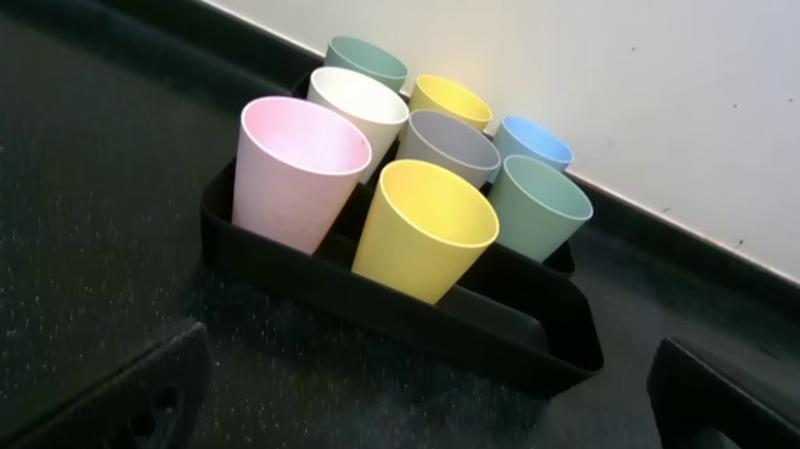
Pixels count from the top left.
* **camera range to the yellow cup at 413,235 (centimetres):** 26.3
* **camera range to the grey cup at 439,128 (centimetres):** 41.8
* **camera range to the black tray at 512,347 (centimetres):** 28.5
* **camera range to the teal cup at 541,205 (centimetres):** 35.7
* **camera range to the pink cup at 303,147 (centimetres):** 32.9
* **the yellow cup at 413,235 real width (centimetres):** 6.9
